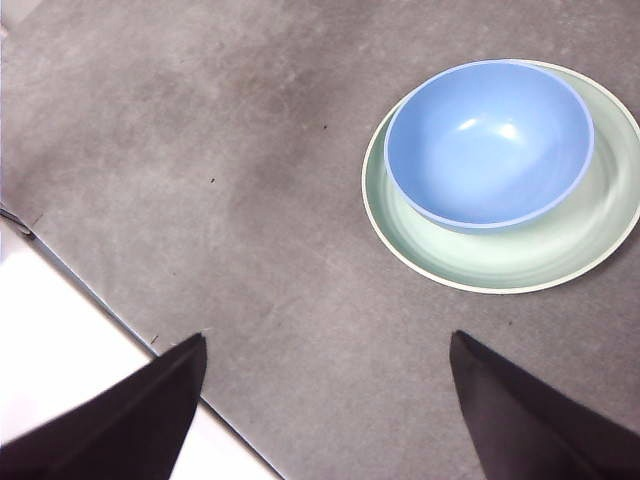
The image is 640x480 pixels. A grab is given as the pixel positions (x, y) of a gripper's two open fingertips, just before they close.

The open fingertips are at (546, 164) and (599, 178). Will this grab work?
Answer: Yes

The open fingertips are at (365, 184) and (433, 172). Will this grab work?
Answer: Yes

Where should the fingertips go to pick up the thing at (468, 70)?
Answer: [[523, 134], [609, 120]]

